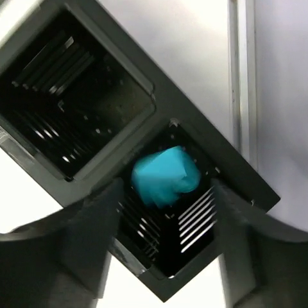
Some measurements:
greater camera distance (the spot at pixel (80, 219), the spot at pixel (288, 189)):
the spot at pixel (288, 189)
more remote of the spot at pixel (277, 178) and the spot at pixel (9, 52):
the spot at pixel (277, 178)
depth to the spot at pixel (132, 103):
10 inches
